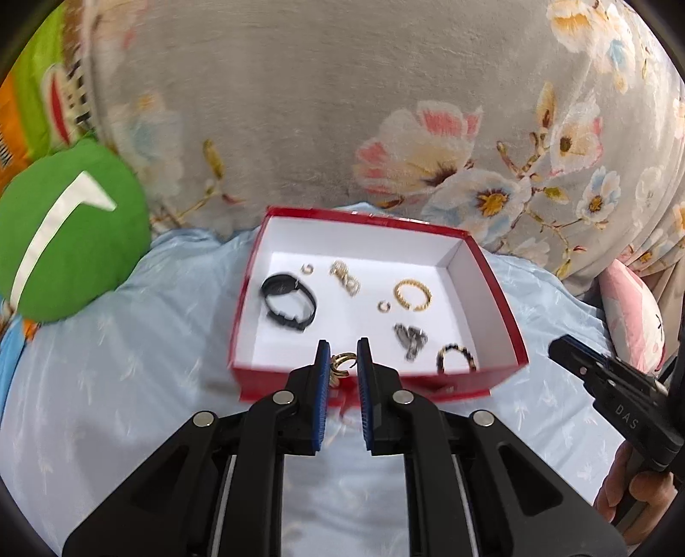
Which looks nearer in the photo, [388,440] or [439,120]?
[388,440]

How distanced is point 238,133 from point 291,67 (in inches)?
4.71

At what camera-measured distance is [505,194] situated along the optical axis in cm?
39.2

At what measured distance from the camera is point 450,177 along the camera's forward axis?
0.38m

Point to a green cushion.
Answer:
[64, 232]

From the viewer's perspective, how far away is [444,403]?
28.7 centimetres

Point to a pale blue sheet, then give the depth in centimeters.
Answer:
[129, 351], 25.1 centimeters

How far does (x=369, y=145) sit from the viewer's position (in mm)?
342

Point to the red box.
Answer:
(414, 386)

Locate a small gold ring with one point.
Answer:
(341, 360)

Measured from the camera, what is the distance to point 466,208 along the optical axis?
428 millimetres

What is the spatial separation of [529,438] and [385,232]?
38.5cm

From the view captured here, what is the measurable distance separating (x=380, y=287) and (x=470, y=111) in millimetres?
301

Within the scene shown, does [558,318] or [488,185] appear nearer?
[488,185]

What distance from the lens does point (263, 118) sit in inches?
11.75

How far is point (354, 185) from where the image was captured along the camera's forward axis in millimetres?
400

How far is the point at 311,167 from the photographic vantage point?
37.1 centimetres

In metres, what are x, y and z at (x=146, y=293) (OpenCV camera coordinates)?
(-0.297, 0.023, 0.319)

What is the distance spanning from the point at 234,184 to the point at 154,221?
20.6cm

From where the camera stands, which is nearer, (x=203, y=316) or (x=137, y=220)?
(x=203, y=316)

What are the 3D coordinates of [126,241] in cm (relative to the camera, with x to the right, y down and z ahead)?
(-37.3, -6.4, 34.0)
